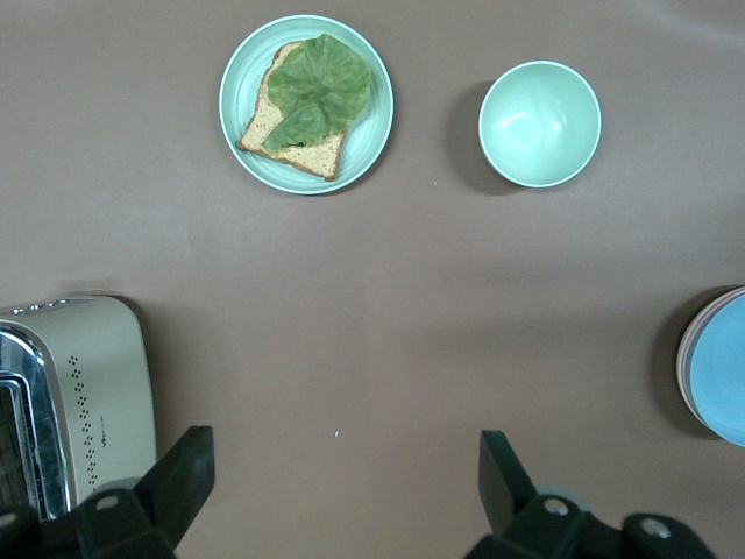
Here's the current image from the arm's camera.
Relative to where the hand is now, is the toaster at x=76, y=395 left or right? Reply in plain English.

To bring the tool in line with the toaster at x=76, y=395, nudge it left.

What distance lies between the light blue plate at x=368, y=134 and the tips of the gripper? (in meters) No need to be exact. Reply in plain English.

Measured at the fingertips, my distance to the light blue plate at x=368, y=134 is 0.44 meters.

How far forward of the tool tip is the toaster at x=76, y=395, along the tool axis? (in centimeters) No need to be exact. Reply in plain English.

The along-axis distance from the fingertips to the toaster at x=76, y=395 works out to 25 centimeters.

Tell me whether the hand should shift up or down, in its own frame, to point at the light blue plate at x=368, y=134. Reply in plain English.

For pointing at the light blue plate at x=368, y=134, the required vertical shift in gripper coordinates is up.

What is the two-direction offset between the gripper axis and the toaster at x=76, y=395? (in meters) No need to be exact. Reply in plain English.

Aligning the claw with the toaster at x=76, y=395 in gripper coordinates takes 0.27 meters left and 0.06 meters down.

